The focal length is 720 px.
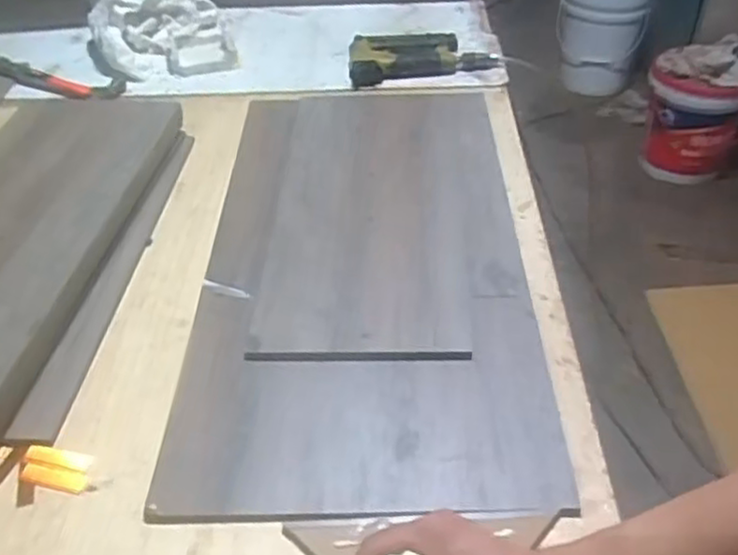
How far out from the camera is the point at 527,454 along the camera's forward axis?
652 mm

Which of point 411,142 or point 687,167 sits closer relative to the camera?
point 411,142

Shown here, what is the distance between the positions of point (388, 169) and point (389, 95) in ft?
0.889

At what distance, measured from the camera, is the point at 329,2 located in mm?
1581

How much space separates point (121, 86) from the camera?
4.003ft

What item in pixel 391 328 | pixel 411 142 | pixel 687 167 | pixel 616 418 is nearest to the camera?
pixel 391 328

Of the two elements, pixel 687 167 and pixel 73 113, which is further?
pixel 687 167

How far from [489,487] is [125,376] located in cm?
38.3

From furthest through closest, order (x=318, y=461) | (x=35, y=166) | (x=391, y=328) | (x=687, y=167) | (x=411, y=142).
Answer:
(x=687, y=167)
(x=411, y=142)
(x=35, y=166)
(x=391, y=328)
(x=318, y=461)

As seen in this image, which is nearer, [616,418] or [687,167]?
[616,418]

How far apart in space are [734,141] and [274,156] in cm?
209.5

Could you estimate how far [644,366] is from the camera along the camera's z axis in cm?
183.9

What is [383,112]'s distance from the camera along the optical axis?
3.699ft

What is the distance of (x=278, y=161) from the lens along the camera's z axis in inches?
39.88

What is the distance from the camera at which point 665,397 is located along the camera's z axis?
1.794m

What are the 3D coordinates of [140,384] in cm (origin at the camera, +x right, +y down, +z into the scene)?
(-23.3, 10.9, 73.0)

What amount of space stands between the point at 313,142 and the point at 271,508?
1.902 ft

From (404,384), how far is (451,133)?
481 mm

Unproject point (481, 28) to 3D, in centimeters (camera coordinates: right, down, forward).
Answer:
(22.1, -48.7, 140.7)

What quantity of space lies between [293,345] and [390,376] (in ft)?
0.354

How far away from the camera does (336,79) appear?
1.313 metres

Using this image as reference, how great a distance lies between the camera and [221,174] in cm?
101.0

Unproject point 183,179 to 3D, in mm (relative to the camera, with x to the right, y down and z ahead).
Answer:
(-261, -137, 1006)
